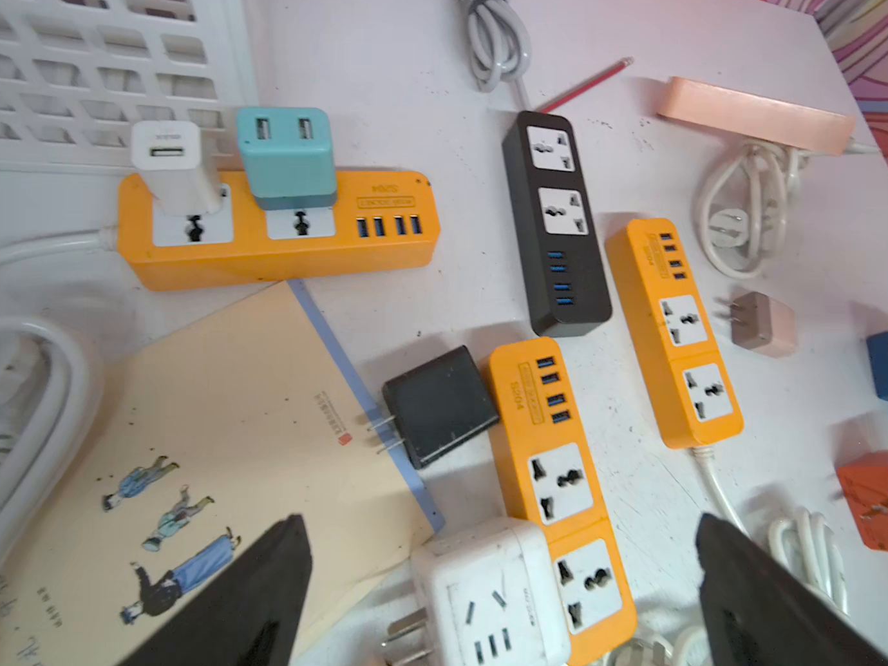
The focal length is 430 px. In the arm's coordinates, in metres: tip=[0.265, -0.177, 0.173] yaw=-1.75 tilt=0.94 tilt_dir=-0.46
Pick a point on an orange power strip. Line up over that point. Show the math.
Orange power strip: pixel (278, 248)
Spot straight below the gripper: (392, 520)
Gap right in the image ≈ -0.078 m
Gap up in the image ≈ 0.125 m
Image right, in the arm's axes = (cos(yaw), sin(yaw)) = (cos(-1.75), sin(-1.75)) = (-0.178, -0.984)
Image up, in the arm's axes = (-sin(yaw), cos(yaw)) = (0.984, -0.178)
Move = gap right * image right + gap up * image up = -0.078 * (-0.178, -0.984) + 0.125 * (0.984, -0.178) = (0.137, 0.055) m
Goal = tip + move = (0.265, -0.177) + (0.137, 0.055) = (0.402, -0.122) m
Length of the move = sqrt(0.137^2 + 0.055^2) = 0.148 m
Lined up before the move (within 0.02 m)? 0.148 >= 0.02, so no
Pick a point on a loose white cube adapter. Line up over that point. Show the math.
Loose white cube adapter: pixel (492, 596)
Spot straight below the gripper: (392, 520)
Gap right in the image ≈ 0.038 m
Gap up in the image ≈ -0.027 m
Image right, in the arm's axes = (cos(yaw), sin(yaw)) = (cos(-1.75), sin(-1.75)) = (-0.178, -0.984)
Image up, in the arm's axes = (-sin(yaw), cos(yaw)) = (0.984, -0.178)
Move = gap right * image right + gap up * image up = 0.038 * (-0.178, -0.984) + (-0.027) * (0.984, -0.178) = (-0.033, -0.033) m
Goal = tip + move = (0.265, -0.177) + (-0.033, -0.033) = (0.232, -0.210) m
Length of the move = sqrt((-0.033)^2 + (-0.033)^2) = 0.047 m
Lined up before the move (within 0.02 m)? 0.047 >= 0.02, so no
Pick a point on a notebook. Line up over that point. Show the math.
Notebook: pixel (178, 443)
Spot straight below the gripper: (392, 520)
Gap right in the image ≈ -0.107 m
Gap up in the image ≈ 0.034 m
Image right, in the arm's axes = (cos(yaw), sin(yaw)) = (cos(-1.75), sin(-1.75)) = (-0.178, -0.984)
Image up, in the arm's axes = (-sin(yaw), cos(yaw)) = (0.984, -0.178)
Move = gap right * image right + gap up * image up = -0.107 * (-0.178, -0.984) + 0.034 * (0.984, -0.178) = (0.053, 0.099) m
Goal = tip + move = (0.265, -0.177) + (0.053, 0.099) = (0.318, -0.078) m
Length of the move = sqrt(0.053^2 + 0.099^2) = 0.112 m
Lined up before the move (within 0.02 m)? 0.112 >= 0.02, so no
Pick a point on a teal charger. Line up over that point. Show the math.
Teal charger: pixel (286, 154)
Spot straight below the gripper: (392, 520)
Gap right in the image ≈ -0.075 m
Gap up in the image ≈ 0.149 m
Image right, in the arm's axes = (cos(yaw), sin(yaw)) = (cos(-1.75), sin(-1.75)) = (-0.178, -0.984)
Image up, in the arm's axes = (-sin(yaw), cos(yaw)) = (0.984, -0.178)
Move = gap right * image right + gap up * image up = -0.075 * (-0.178, -0.984) + 0.149 * (0.984, -0.178) = (0.160, 0.047) m
Goal = tip + move = (0.265, -0.177) + (0.160, 0.047) = (0.425, -0.130) m
Length of the move = sqrt(0.160^2 + 0.047^2) = 0.167 m
Lined up before the move (within 0.02 m)? 0.167 >= 0.02, so no
